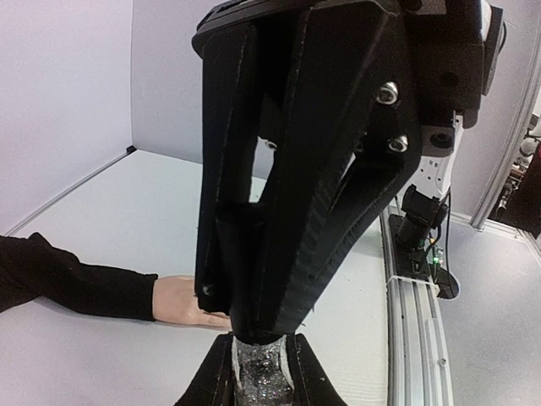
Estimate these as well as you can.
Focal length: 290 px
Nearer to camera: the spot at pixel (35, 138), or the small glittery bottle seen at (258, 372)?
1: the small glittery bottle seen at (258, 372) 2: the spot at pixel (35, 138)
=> 1
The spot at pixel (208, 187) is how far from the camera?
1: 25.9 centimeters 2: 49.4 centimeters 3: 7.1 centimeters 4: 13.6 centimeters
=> 3
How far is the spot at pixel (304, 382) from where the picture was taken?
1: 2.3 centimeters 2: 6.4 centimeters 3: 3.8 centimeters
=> 2
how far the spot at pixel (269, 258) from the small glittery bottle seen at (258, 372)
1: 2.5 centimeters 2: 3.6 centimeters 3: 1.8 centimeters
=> 2
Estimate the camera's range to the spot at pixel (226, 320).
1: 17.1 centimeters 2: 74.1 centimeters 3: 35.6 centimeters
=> 3
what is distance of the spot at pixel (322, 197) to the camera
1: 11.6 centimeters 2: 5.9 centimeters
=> 2
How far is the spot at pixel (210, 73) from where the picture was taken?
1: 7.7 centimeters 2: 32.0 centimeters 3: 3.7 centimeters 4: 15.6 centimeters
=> 1
